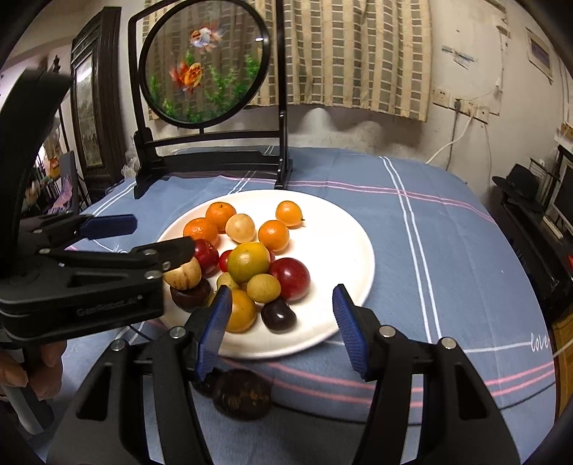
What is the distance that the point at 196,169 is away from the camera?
44.8 centimetres

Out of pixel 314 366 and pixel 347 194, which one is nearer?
pixel 314 366

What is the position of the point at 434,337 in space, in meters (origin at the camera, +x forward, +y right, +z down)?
(0.160, 0.147, 0.101)

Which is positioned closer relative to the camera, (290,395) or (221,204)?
(290,395)

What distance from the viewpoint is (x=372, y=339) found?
0.07 meters

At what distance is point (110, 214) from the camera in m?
0.37

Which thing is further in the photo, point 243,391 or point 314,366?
point 314,366

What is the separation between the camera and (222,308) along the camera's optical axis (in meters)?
0.10

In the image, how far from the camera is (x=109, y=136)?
102.1 centimetres

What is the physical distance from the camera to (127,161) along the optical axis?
3.985ft

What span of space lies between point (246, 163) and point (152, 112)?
1050 millimetres

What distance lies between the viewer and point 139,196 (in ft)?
1.38

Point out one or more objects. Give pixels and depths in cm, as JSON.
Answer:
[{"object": "tabletop", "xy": [448, 250], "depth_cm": 24.2}, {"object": "white plate", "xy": [340, 229], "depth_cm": 27.6}]

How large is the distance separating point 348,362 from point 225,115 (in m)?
0.43

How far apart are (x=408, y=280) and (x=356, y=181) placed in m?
0.23

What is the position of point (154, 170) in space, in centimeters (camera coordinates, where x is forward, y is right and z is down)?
(46.4, -32.1, -15.8)

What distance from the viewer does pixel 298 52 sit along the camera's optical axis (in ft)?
2.21

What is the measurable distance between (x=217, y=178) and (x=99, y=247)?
282 mm
